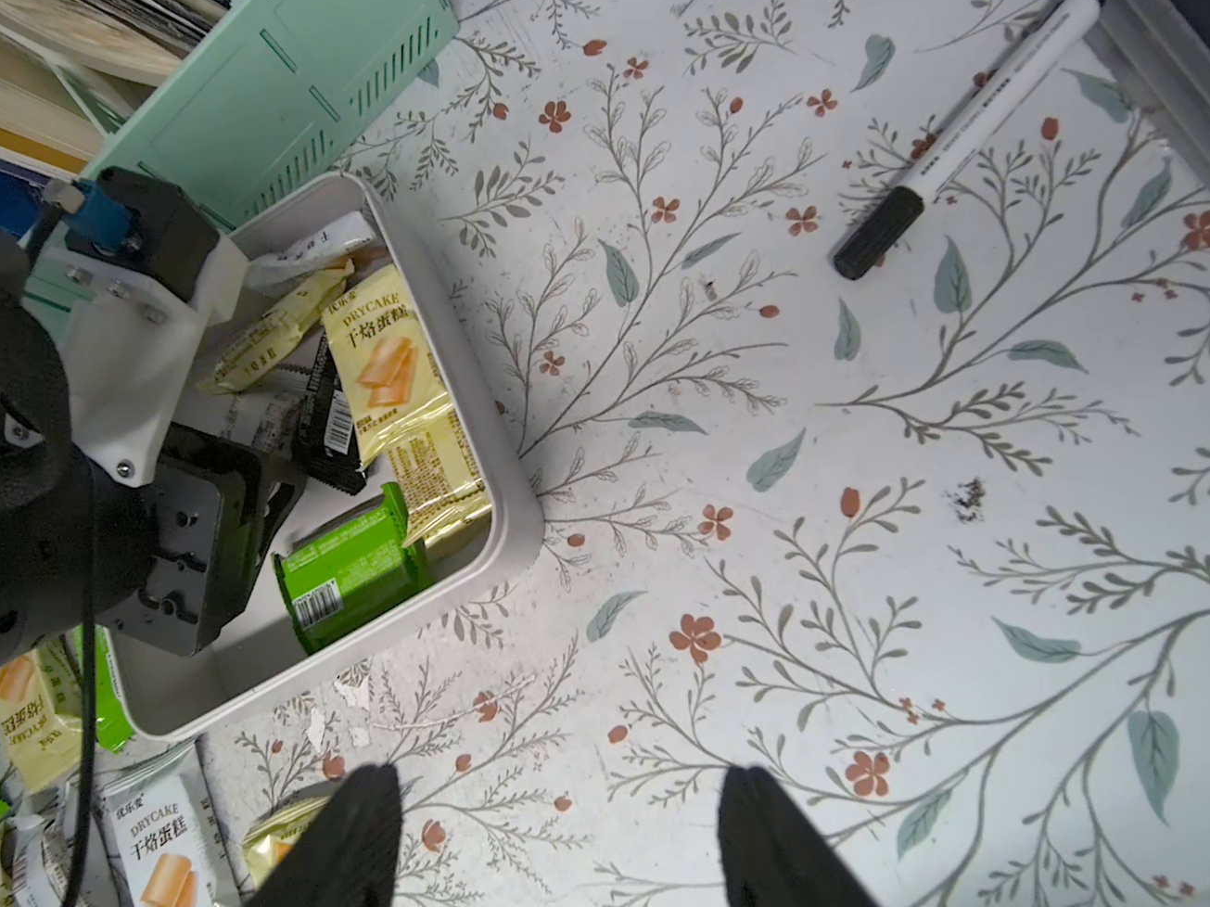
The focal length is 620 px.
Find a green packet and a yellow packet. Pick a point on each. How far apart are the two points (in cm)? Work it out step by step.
Green packet: at (348, 576), depth: about 29.1 cm
Yellow packet: at (280, 328), depth: about 30.6 cm
Difference across the image: about 11.7 cm
Depth difference = 30.6 - 29.1 = 1.5 cm
Straight-line distance = sqrt(difference across the image^2 + depth difference^2) = sqrt(11.7^2 + 1.5^2) = 11.8 cm
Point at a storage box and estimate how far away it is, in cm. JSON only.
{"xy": [218, 680], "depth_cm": 31.4}
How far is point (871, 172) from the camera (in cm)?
28.1
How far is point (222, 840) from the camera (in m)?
0.30
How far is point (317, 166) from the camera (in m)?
0.36
